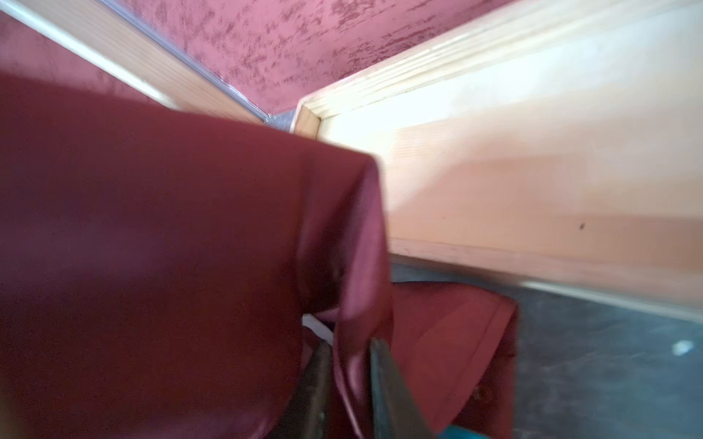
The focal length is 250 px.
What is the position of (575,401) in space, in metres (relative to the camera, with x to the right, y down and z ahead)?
(0.150, 0.115, 0.162)

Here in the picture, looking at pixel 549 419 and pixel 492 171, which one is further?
pixel 492 171

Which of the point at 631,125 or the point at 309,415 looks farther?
the point at 631,125

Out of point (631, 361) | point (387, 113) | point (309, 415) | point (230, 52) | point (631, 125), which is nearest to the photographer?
point (309, 415)

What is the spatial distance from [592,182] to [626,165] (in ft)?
0.07

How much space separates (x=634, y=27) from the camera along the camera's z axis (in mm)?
203

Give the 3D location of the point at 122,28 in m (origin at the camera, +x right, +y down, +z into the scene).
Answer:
(-0.225, -0.173, 0.246)

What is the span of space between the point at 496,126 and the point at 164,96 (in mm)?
359

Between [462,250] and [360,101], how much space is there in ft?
0.93

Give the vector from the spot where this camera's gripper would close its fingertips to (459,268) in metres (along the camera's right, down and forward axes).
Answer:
(0.090, -0.010, 0.103)

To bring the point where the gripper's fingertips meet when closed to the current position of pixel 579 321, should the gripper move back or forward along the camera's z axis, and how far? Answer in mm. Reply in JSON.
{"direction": "forward", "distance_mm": 78}

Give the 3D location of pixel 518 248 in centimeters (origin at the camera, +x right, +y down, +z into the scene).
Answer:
(14.3, 2.6, 20.6)

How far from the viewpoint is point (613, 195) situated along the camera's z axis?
0.590 ft

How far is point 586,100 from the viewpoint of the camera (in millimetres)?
210

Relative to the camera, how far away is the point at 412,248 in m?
0.21

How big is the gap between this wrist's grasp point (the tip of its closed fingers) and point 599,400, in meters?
0.18

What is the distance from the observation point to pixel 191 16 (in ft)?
1.44

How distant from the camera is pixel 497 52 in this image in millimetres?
260

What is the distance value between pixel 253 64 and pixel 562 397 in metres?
0.63

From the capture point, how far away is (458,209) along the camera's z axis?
0.25 metres

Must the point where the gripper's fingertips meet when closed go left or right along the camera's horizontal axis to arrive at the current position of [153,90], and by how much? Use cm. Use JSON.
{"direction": "left", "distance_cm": 21.2}

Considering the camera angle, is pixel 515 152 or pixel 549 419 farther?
pixel 515 152

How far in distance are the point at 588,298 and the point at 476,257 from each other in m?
0.08

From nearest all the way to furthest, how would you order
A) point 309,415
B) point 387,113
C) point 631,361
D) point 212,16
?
point 309,415 < point 631,361 < point 387,113 < point 212,16

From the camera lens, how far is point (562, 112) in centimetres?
21.8

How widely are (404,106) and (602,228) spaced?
0.25 m

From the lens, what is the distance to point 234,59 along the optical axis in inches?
20.25
